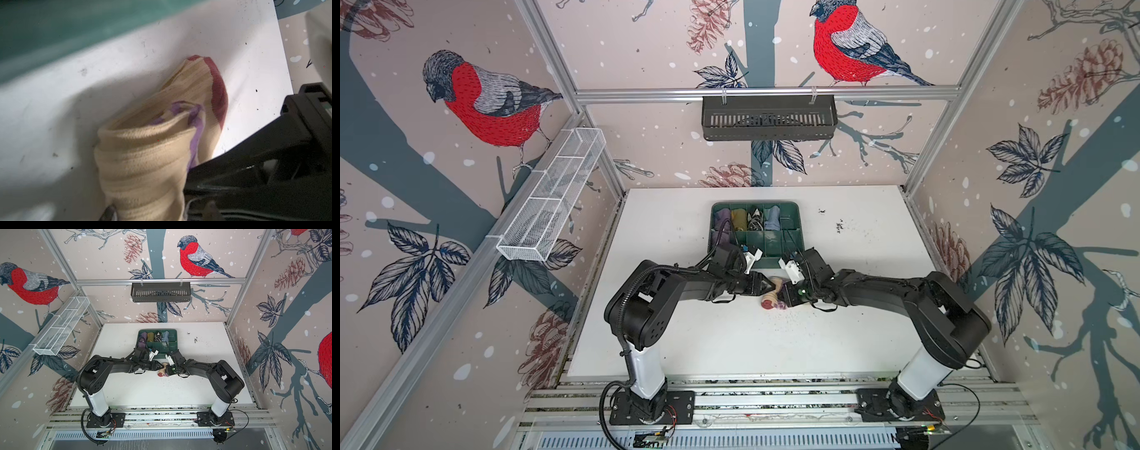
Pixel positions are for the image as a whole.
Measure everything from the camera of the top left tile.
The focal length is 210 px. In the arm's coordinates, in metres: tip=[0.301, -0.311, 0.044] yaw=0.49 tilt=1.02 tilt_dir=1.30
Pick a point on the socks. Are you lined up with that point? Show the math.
Socks: at (146, 167)
Where the gripper would land if it went straight down: (158, 213)
Gap right in the image ≈ -0.006 m
Gap up in the image ≈ 0.019 m
Image right, in the arm's axes = (cos(yaw), sin(yaw)) = (cos(0.49), sin(0.49)) = (0.882, 0.471)
Image up, in the arm's axes = (-sin(yaw), cos(yaw)) = (-0.471, 0.882)
Move = gap right × image right + gap up × image up = -0.006 × (0.882, 0.471) + 0.019 × (-0.471, 0.882) = (-0.014, 0.014) m
Goal = tip + move = (0.301, -0.311) + (-0.014, 0.014) = (0.287, -0.297) m
Length of the move = √((-0.014)² + 0.014²) = 0.01980 m
Lined up (within 0.02 m)? 0.01980 < 0.02, so yes
